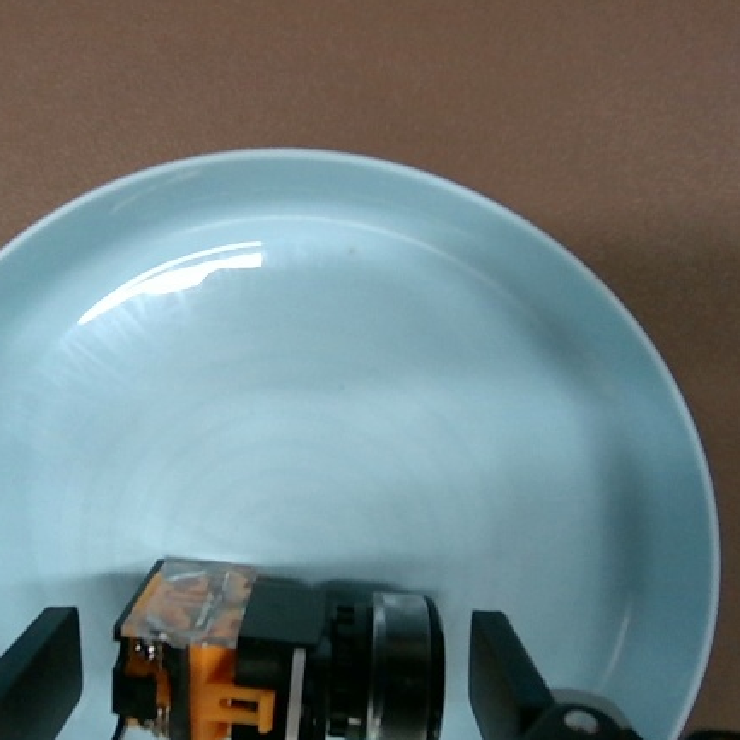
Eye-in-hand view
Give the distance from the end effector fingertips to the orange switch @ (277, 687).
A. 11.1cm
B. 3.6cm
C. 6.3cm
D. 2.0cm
B

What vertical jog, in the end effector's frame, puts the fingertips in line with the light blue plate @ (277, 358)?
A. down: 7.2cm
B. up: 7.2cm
B

